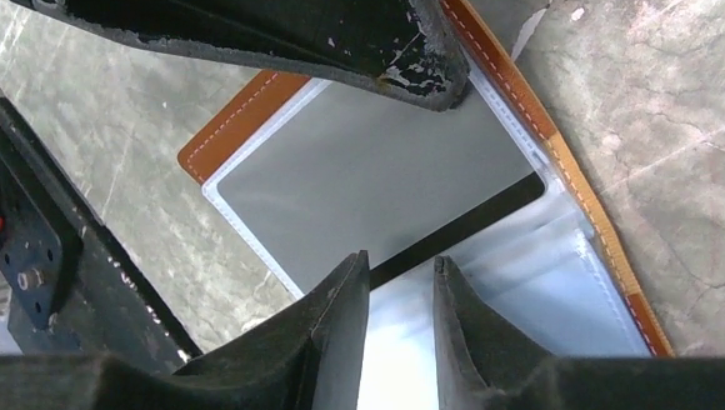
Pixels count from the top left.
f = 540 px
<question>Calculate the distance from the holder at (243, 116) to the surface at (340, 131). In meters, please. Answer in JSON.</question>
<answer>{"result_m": 0.038}</answer>
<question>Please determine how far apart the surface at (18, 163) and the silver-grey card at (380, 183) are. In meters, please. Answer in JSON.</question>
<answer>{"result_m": 0.252}</answer>
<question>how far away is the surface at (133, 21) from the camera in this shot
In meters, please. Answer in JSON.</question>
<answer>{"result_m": 0.106}</answer>
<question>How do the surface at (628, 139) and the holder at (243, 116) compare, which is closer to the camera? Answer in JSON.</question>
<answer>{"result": "surface at (628, 139)"}</answer>
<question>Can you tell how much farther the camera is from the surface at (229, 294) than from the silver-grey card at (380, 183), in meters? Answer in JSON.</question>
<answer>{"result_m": 0.069}</answer>
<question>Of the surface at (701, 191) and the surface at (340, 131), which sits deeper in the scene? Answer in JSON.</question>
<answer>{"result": "surface at (340, 131)"}</answer>
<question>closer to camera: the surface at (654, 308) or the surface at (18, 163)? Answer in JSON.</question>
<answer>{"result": "surface at (654, 308)"}</answer>
